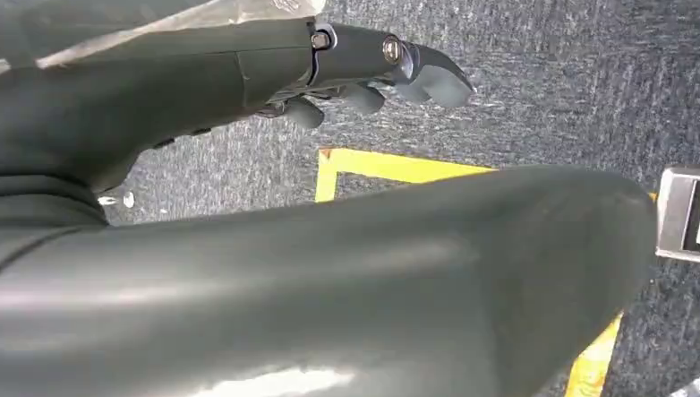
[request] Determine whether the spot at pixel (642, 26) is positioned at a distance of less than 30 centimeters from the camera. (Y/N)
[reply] N.
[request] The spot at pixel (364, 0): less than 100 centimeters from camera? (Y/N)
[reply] Y.
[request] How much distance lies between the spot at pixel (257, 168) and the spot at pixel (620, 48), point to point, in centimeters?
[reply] 64.7
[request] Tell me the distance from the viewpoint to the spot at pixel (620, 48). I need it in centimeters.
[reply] 46.4
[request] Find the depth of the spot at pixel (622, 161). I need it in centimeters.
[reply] 47.6
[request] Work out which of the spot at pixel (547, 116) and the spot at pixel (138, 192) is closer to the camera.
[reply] spot at pixel (547, 116)
